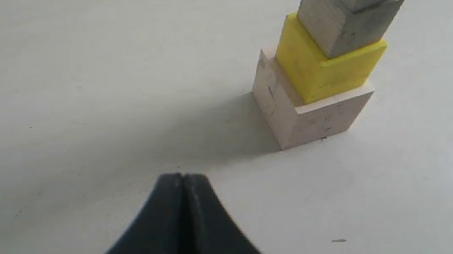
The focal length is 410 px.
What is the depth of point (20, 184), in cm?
42.6
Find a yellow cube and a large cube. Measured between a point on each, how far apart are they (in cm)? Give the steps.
Yellow cube: pixel (319, 77), depth ≈ 34.2 cm
Large cube: pixel (296, 124), depth ≈ 38.8 cm
Offset in the image plane ≈ 4.2 cm
Depth offset = 38.8 - 34.2 = 4.6 cm
Straight-line distance = sqrt(offset in the image plane^2 + depth offset^2) = sqrt(4.2^2 + 4.6^2) = 6.2 cm
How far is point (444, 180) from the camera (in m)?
0.416
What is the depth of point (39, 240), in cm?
39.6
